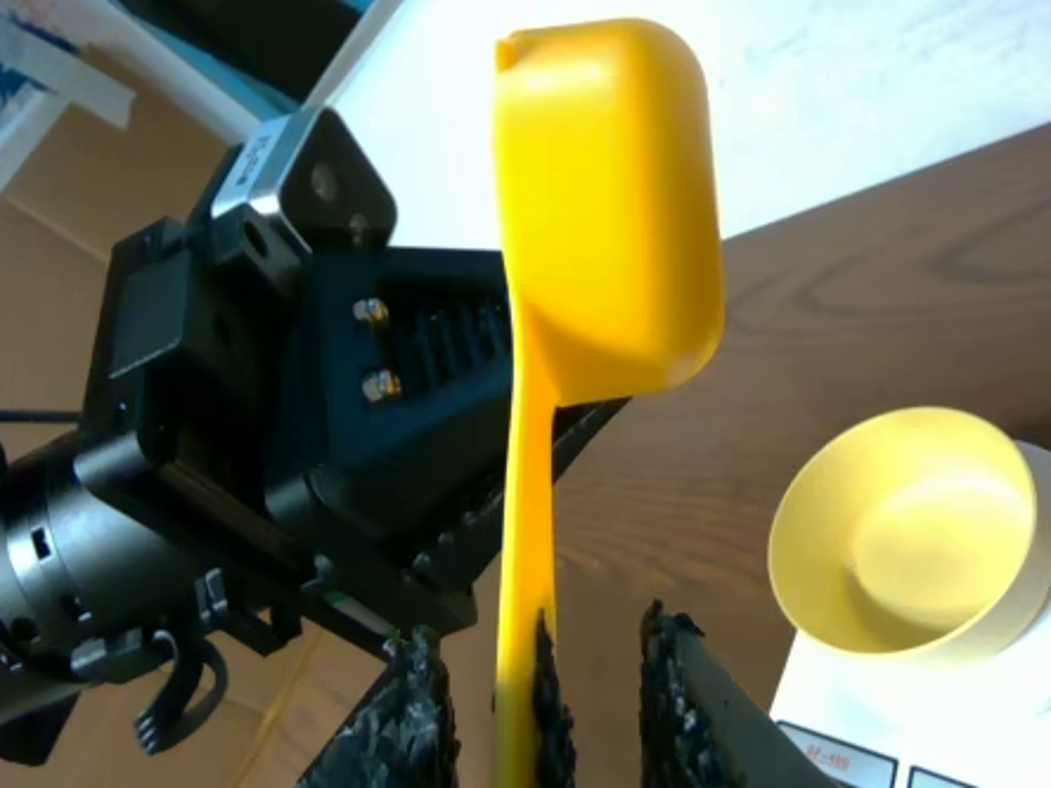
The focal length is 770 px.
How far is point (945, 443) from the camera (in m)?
0.341
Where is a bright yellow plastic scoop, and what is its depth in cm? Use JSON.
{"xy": [604, 140], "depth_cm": 10.0}
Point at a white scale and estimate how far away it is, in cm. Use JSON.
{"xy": [988, 753], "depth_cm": 30.7}
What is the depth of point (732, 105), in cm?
59.6
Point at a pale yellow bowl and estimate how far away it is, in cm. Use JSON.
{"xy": [910, 540], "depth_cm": 36.4}
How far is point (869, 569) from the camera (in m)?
0.373
